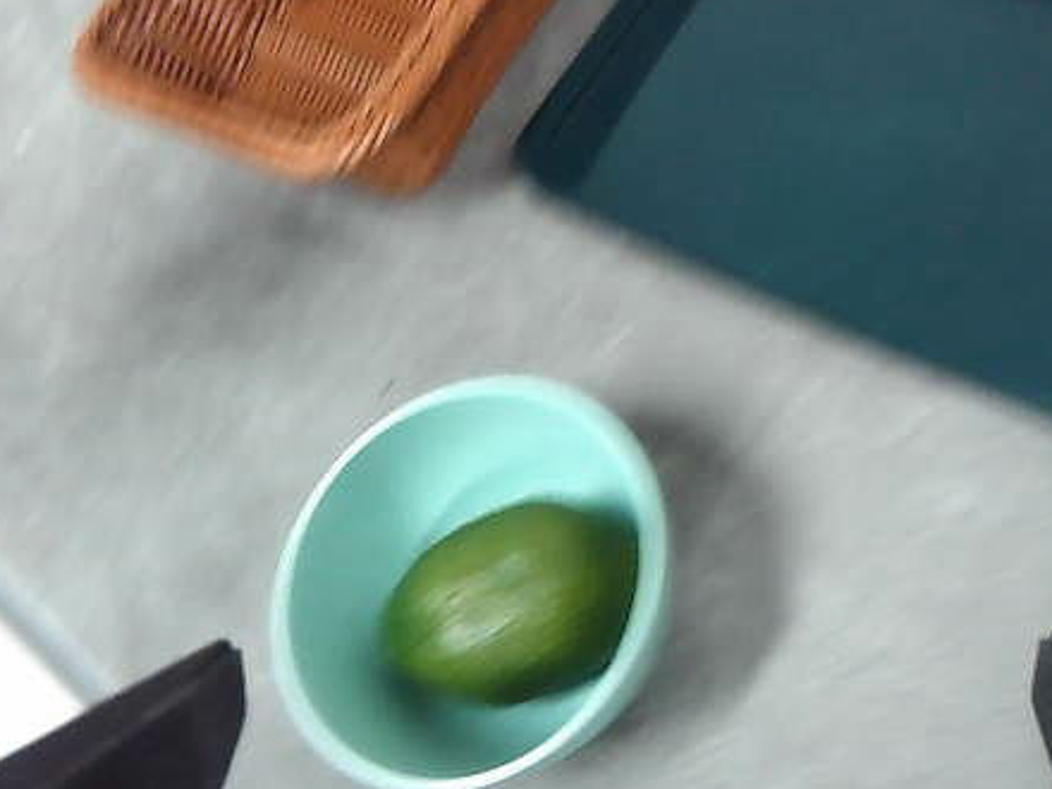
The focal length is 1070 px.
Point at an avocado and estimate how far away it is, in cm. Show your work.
Pixel: (505, 598)
Opposite edges: (486, 701), (530, 503)
Apparent span = sqrt((530 - 486)**2 + (701 - 503)**2) = 203 px
Real span ~ 5.7 cm
Depth = focal length * real span / apparent span = 1070 * 5.7 / 203 = 30.0 cm
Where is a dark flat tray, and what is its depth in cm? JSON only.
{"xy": [955, 139], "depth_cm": 37.2}
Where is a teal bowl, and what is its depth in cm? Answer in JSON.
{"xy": [345, 563], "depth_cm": 33.3}
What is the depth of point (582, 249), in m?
0.411
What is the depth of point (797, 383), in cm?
35.7
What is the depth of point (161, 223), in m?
0.503
